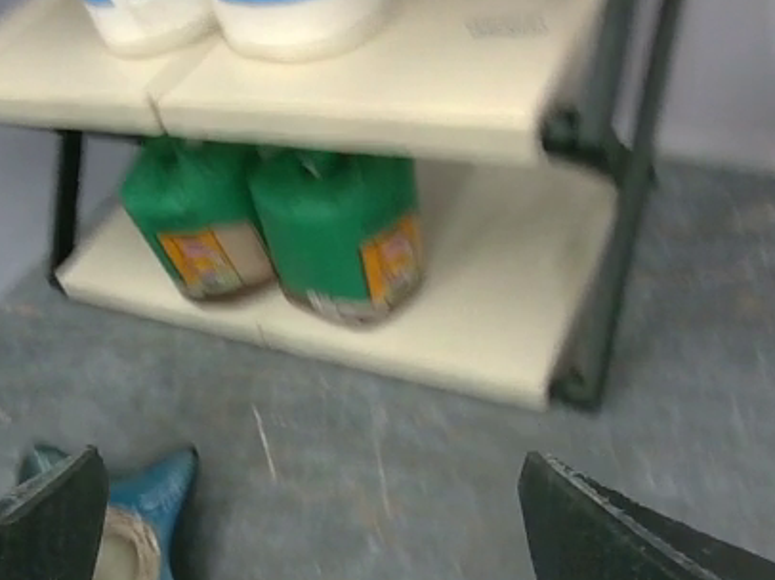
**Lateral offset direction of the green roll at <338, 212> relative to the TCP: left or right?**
right

